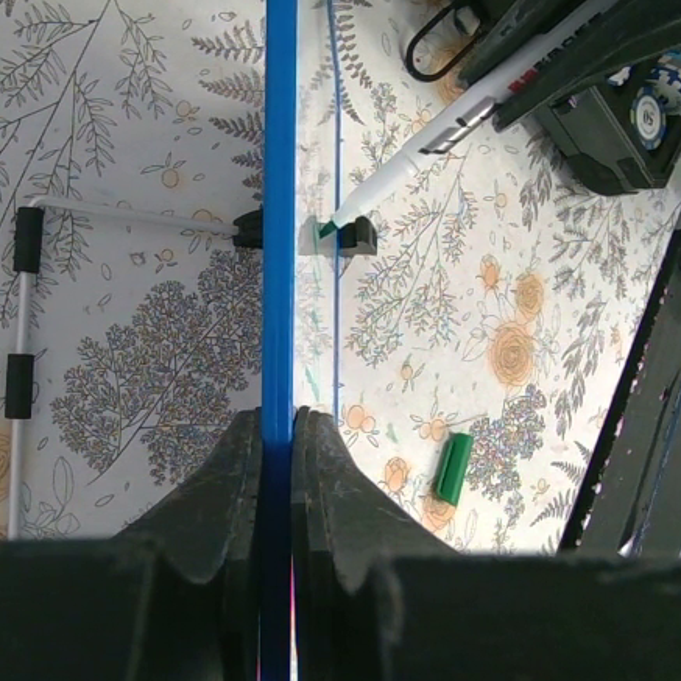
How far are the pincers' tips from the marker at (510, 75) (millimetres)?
116 mm in a straight line.

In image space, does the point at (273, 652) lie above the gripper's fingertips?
No.

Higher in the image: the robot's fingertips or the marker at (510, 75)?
The marker at (510, 75) is higher in the image.

